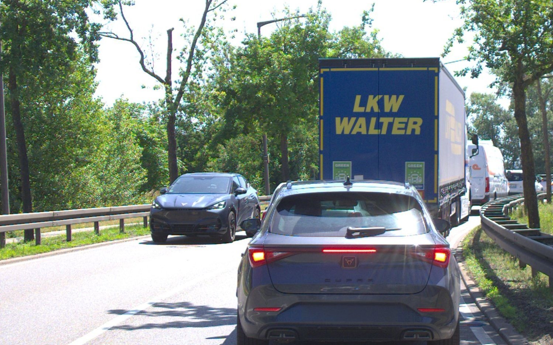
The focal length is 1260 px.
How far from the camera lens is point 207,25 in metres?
39.3

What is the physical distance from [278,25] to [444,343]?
139 feet

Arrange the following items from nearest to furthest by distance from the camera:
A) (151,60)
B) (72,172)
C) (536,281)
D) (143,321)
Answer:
1. (143,321)
2. (536,281)
3. (151,60)
4. (72,172)

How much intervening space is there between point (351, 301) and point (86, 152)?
33.3 meters

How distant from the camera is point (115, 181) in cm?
4662

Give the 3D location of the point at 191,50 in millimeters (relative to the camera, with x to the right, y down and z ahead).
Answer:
(-2580, -3684, 38473)

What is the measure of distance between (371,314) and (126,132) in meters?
40.3

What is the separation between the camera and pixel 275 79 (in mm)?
48875

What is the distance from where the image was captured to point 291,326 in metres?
9.00

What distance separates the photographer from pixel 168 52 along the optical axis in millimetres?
38727

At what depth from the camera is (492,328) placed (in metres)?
12.3

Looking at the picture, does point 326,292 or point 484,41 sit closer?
point 326,292

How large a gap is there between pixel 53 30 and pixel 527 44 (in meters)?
10.0

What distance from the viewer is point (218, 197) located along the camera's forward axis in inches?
1154

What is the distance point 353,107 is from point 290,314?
59.6ft

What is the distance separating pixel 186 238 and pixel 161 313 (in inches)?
626

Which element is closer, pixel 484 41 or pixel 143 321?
pixel 143 321

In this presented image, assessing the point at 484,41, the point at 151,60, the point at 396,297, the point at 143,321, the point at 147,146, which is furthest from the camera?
the point at 147,146

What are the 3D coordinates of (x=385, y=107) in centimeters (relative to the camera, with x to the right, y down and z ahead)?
(231, -138, 2683)

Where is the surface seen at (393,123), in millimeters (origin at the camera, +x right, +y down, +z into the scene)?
(2480, -1032, 26804)

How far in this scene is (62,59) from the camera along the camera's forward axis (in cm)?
2791

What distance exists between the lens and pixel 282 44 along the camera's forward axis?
50.2 metres
